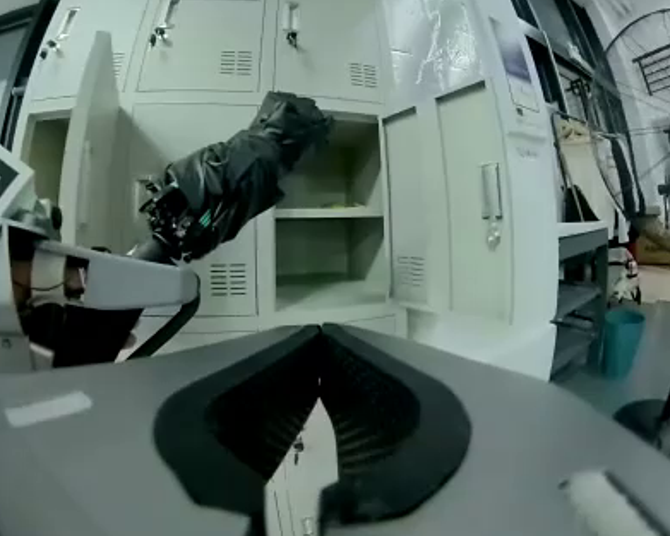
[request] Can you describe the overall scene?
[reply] A bank of pale metal lockers fills much of the view, with some doors standing open and keys hanging from several locks. A robot arm wrapped in a dark cover reaches toward an open locker with a shelf inside. On the right there is a shelving unit with a teal bin beside it.
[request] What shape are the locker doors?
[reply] The locker doors are rectangular.
[request] Would you say the spot at 300,202 is behind the point located at 221,177, depth-wise, from the camera's view?
[reply] yep
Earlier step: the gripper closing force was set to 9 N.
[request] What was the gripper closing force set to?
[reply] 9 N
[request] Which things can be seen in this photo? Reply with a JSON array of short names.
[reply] ["metal lockers", "keys in locks", "open locker doors", "robot arm with black cover", "gripper jaws", "teal bin", "shelving unit"]
